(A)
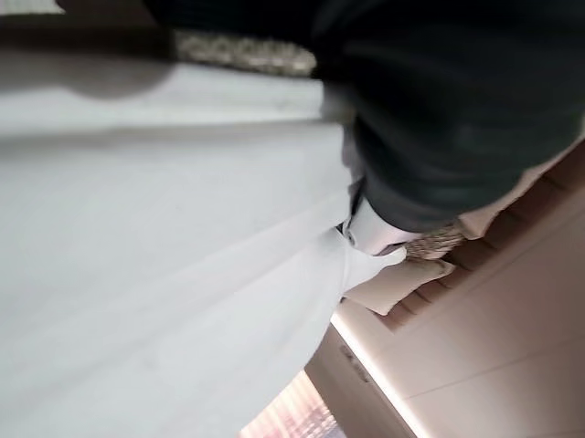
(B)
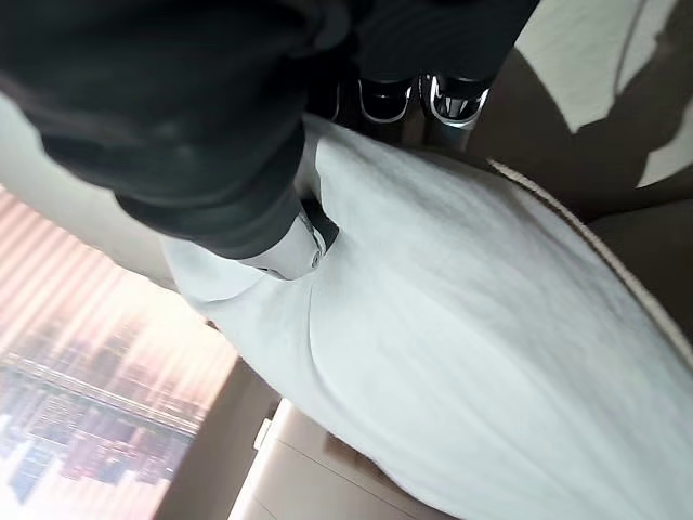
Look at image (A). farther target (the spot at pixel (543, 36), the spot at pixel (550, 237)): The spot at pixel (550, 237).
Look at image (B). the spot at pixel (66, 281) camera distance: 1.439 m.
